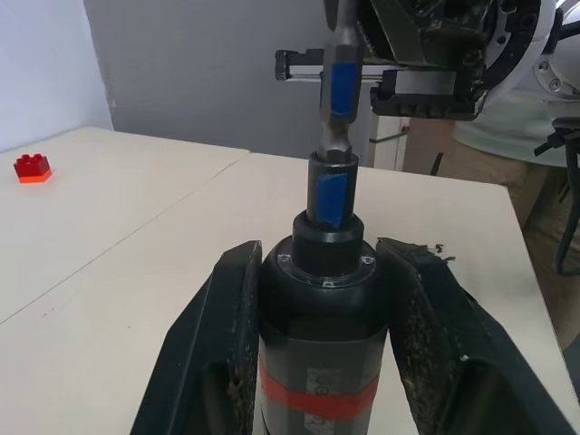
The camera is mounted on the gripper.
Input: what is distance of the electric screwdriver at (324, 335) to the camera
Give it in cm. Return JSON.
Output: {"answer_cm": 7.8}
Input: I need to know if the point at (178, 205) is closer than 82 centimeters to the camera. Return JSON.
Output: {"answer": true}
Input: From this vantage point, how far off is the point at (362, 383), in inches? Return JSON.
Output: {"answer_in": 3.4}
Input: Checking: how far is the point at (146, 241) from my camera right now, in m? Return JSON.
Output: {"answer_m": 0.343}
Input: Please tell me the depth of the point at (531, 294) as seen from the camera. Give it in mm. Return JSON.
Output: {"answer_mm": 281}
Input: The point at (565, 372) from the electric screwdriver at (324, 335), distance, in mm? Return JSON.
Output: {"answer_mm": 231}
